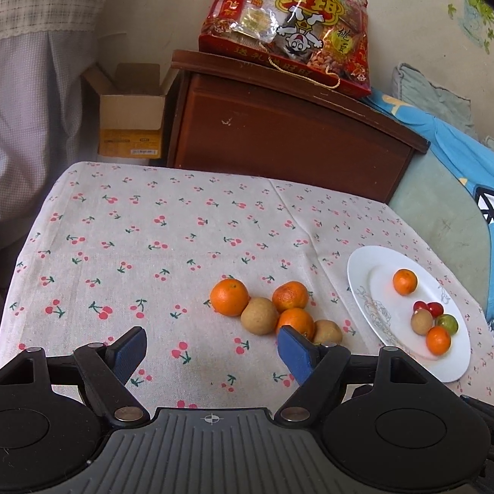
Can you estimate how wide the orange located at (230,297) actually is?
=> 2.8 cm
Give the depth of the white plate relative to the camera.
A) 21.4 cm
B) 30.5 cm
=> B
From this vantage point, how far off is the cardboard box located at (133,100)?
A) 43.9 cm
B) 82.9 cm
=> A
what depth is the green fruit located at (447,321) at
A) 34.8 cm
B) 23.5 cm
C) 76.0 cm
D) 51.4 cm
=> B
